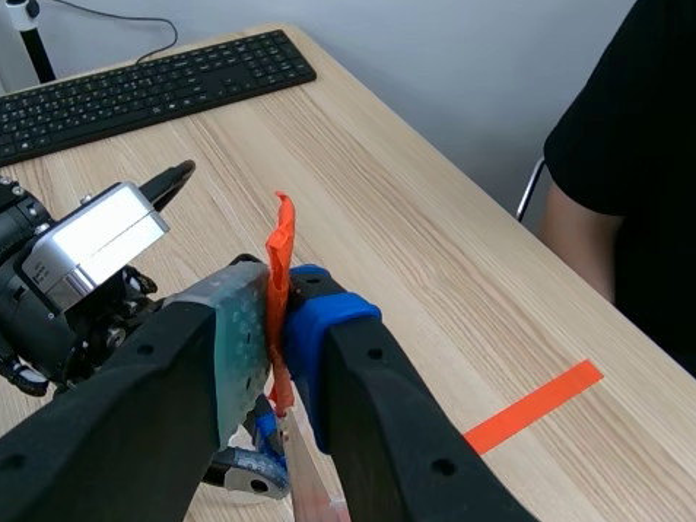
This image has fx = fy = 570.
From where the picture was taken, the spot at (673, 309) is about 566 mm away.
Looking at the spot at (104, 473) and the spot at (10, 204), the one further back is the spot at (10, 204).
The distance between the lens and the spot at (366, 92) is 756 mm.
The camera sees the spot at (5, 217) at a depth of 279 mm.
